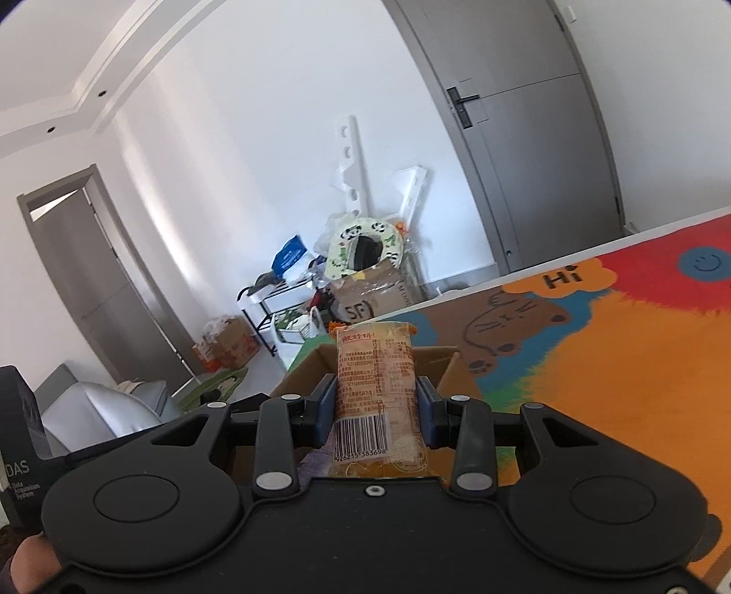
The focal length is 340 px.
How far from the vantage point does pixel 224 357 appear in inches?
93.86

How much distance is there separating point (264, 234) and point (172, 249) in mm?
877

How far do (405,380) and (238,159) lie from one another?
212.6 cm

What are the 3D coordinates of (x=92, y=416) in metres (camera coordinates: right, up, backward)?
(-0.679, -0.275, -0.580)

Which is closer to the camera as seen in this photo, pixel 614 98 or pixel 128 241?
pixel 614 98

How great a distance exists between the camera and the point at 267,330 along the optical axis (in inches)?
89.38

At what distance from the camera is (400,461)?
0.11 m

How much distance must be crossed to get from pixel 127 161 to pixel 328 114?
66.85 inches

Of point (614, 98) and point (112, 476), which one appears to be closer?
point (112, 476)

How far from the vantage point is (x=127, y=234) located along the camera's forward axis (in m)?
2.18

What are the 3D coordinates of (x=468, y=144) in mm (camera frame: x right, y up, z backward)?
(483, 813, -1597)

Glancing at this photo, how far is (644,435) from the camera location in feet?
0.62

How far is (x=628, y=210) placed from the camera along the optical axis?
146.8 cm

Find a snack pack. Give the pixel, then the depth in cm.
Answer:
(377, 384), 13.0 cm

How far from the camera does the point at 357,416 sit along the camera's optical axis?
120 millimetres

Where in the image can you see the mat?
(617, 366)

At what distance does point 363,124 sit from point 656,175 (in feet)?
4.82

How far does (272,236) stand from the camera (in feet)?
6.83

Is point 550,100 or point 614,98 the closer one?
point 614,98

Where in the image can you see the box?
(439, 361)
